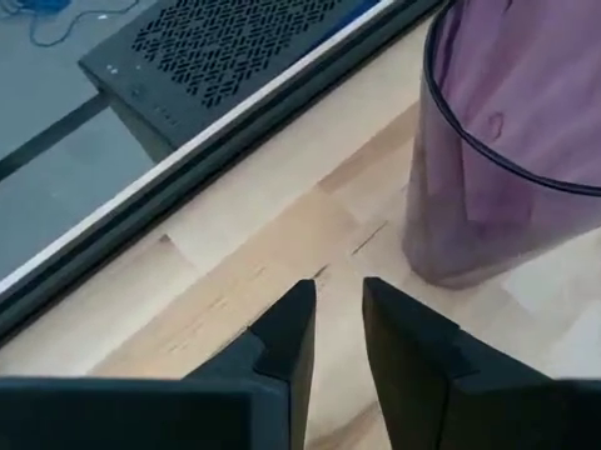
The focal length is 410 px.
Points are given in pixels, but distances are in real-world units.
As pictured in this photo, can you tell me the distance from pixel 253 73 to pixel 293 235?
327 mm

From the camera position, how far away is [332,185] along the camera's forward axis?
0.29m

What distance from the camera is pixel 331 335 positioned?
0.808 ft

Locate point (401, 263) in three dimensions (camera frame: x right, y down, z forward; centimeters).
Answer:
(6.5, 2.4, 26.0)

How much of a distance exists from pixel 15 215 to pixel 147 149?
0.86 m

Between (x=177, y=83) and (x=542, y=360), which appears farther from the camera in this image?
(x=177, y=83)

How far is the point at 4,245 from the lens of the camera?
1130mm

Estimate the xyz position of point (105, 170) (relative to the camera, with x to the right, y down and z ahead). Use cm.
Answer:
(-57.4, -16.1, 120.0)

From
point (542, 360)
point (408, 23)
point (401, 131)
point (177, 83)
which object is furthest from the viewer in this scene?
point (177, 83)

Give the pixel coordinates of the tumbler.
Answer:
[551, 138]

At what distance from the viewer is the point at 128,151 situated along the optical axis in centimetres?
121.9

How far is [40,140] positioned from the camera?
1.27m

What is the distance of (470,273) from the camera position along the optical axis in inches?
8.06

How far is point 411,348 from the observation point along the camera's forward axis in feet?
0.23

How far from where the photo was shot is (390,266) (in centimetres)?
25.9

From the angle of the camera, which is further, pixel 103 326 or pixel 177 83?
pixel 177 83

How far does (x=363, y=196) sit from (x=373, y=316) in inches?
7.69

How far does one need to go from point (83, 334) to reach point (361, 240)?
7.50 inches
